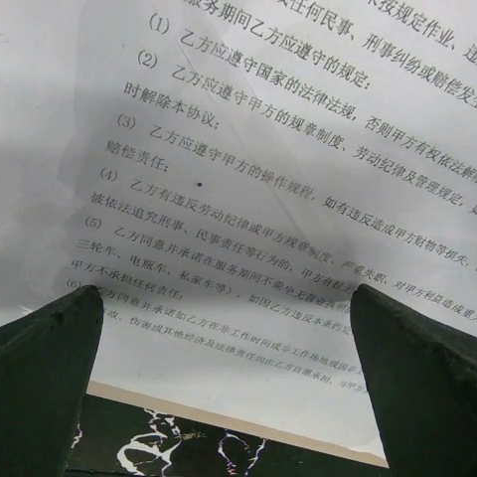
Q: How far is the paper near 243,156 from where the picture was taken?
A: 12.3 cm
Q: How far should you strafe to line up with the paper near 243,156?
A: right: 0.6 cm
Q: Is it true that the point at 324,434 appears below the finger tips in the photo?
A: yes
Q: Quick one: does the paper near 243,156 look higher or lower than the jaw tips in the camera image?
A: higher
